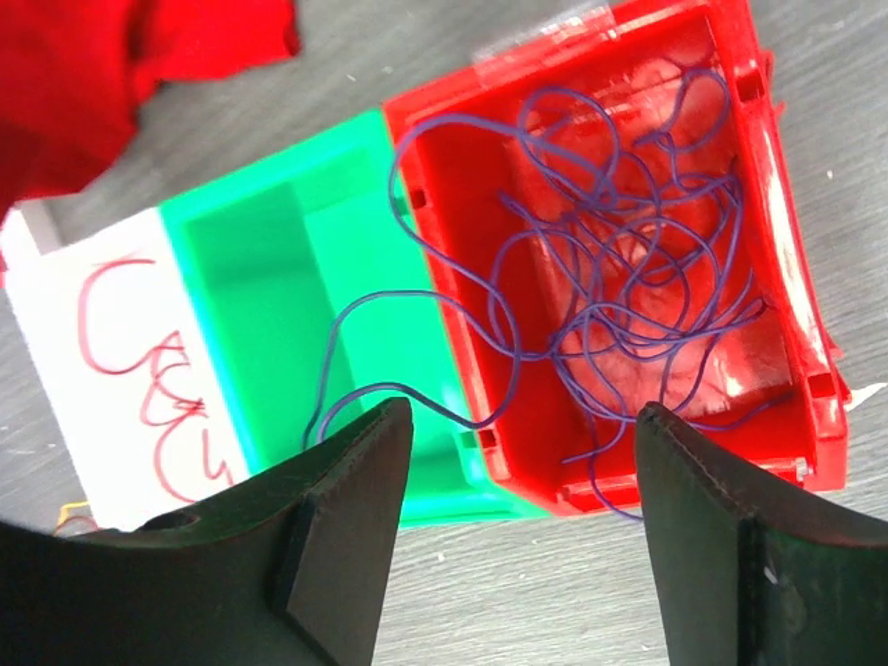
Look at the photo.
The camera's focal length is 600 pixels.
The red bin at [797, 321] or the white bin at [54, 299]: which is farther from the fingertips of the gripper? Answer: white bin
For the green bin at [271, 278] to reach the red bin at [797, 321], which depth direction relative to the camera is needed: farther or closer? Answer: closer
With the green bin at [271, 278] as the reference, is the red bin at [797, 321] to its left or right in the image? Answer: right
